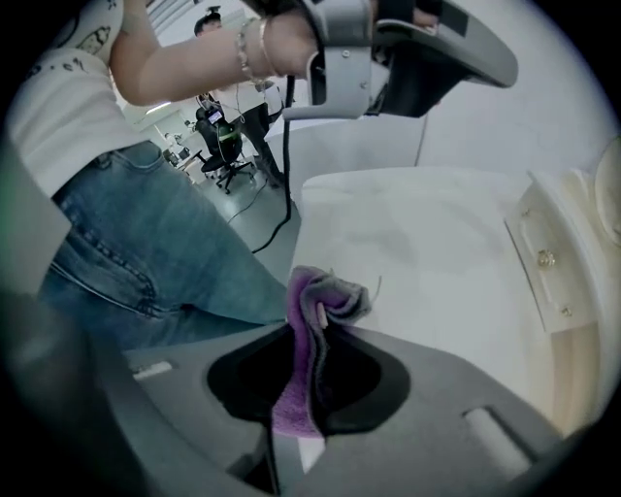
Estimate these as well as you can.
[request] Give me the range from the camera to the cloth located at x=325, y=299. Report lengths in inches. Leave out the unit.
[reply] 3.9
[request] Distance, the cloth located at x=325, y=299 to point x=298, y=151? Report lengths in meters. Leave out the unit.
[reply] 0.600
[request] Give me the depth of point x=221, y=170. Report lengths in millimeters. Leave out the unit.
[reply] 2053
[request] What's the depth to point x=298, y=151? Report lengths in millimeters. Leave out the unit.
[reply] 521
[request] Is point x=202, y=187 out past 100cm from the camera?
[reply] yes
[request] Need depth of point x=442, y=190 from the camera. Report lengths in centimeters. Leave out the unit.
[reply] 16.7
